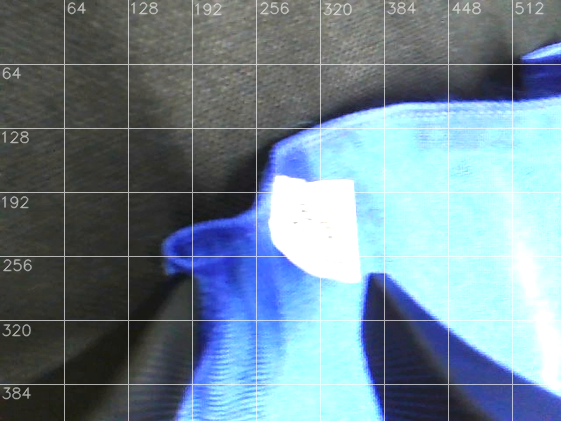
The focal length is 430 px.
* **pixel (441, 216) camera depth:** 15 cm
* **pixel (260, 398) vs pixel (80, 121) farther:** Pixel (260, 398)
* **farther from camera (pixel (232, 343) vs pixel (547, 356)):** Pixel (547, 356)
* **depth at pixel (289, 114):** 12 cm
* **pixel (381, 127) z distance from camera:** 13 cm
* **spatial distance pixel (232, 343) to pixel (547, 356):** 14 cm
